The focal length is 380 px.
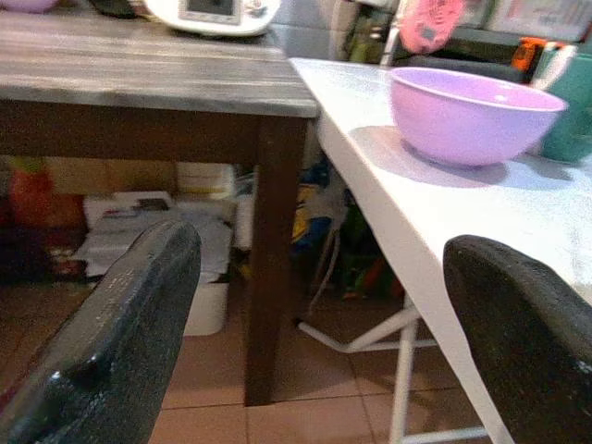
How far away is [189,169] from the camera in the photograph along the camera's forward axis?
3.233ft

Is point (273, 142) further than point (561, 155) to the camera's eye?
Yes

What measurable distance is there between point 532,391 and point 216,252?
0.84m

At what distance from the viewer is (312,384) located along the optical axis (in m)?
0.90

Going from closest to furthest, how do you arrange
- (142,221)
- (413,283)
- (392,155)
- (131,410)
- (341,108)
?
(131,410), (413,283), (392,155), (341,108), (142,221)

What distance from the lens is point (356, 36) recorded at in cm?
88.4

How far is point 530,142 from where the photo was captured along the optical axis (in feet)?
0.99

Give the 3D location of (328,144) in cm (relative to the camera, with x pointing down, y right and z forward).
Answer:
(-8.6, 3.2, 42.5)

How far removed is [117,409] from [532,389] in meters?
0.07

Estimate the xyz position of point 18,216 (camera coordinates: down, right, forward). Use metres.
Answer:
(-0.011, -0.731, 0.967)

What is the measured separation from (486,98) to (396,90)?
0.12 metres

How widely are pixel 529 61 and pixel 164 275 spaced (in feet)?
2.82

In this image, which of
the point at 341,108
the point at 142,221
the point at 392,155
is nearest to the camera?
the point at 392,155

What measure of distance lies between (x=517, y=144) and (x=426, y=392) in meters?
0.80

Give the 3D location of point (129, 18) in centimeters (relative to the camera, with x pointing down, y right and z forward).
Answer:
(-45.8, -38.5, 84.1)

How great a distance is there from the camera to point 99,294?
6.6 cm

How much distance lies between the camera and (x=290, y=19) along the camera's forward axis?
39.44 inches

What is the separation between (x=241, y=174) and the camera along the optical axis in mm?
1088

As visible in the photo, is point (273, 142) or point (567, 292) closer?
point (567, 292)

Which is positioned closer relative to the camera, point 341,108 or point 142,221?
point 341,108

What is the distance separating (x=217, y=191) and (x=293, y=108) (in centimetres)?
63.0

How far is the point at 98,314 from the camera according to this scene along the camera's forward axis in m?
0.06

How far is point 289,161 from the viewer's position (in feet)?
1.65
